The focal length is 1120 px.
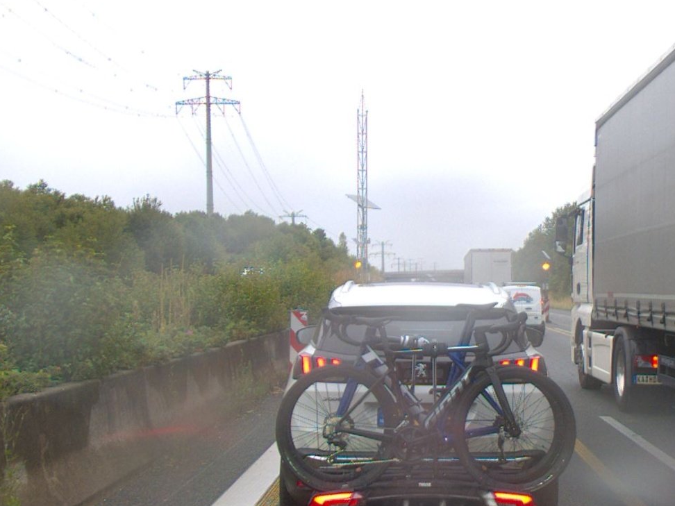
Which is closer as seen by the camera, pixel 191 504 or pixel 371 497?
pixel 371 497

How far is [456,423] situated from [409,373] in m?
0.41

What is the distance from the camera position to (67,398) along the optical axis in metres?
8.13

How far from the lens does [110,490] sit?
8.39 metres

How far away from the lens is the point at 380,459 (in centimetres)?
624

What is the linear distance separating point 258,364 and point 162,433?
20.7 feet

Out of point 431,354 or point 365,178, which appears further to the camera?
point 365,178

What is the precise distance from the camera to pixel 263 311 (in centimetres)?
1794

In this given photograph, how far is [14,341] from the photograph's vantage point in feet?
28.8

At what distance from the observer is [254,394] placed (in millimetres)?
14730

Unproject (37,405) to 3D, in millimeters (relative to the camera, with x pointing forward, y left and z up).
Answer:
(7480, 1940, -943)

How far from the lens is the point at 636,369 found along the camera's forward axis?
1378cm

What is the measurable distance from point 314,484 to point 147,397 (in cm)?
453

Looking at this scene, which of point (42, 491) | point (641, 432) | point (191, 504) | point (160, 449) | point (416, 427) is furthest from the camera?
point (641, 432)

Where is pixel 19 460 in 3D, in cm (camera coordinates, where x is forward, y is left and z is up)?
(673, 185, -116)

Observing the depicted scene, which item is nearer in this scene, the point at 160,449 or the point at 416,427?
the point at 416,427

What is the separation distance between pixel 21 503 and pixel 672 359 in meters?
9.25

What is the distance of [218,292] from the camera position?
1801 centimetres

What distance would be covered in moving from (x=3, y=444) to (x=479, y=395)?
2.85m

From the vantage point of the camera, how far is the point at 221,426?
12.7 meters

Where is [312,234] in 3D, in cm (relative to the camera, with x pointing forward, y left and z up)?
(1793, 40, 27)

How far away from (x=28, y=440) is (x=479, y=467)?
3.00 metres

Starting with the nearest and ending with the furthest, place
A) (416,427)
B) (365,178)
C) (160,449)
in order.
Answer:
(416,427) → (160,449) → (365,178)
